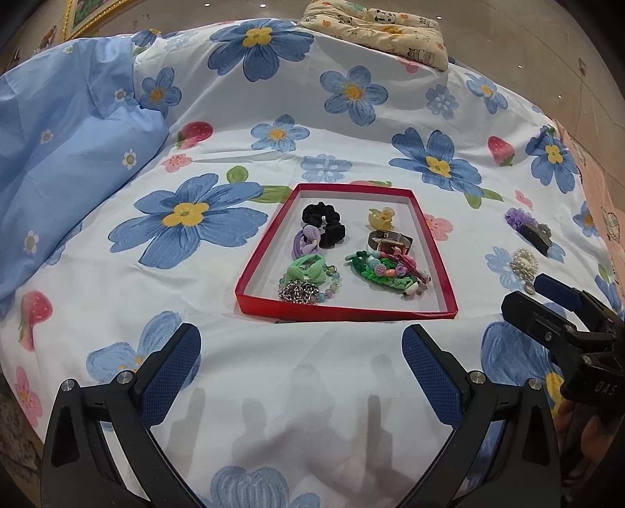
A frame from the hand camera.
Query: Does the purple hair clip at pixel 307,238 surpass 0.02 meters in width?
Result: yes
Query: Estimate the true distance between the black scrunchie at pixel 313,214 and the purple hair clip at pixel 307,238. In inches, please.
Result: 2.5 inches
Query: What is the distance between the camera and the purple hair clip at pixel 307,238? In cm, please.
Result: 30.5 centimeters
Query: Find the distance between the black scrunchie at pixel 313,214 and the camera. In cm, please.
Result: 35.3 centimeters
